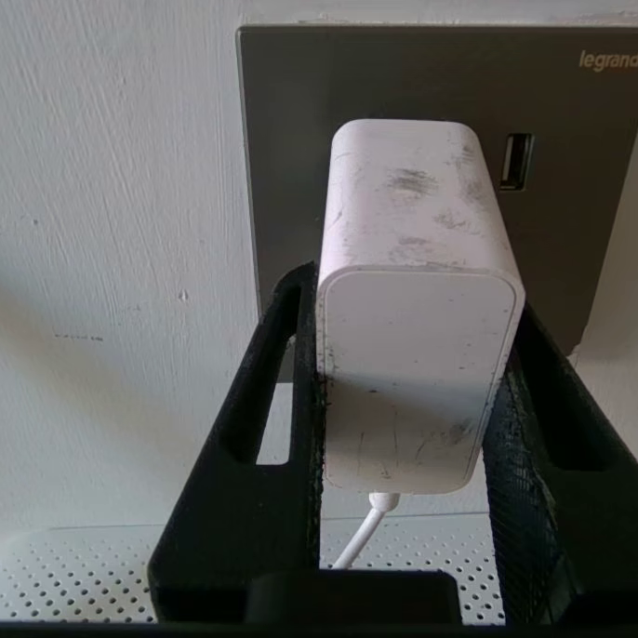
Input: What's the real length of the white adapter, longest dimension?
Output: About 74 mm.
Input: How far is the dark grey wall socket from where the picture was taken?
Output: About 133 mm.
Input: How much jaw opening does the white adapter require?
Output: About 31 mm.
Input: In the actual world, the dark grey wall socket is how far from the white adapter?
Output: About 73 mm.
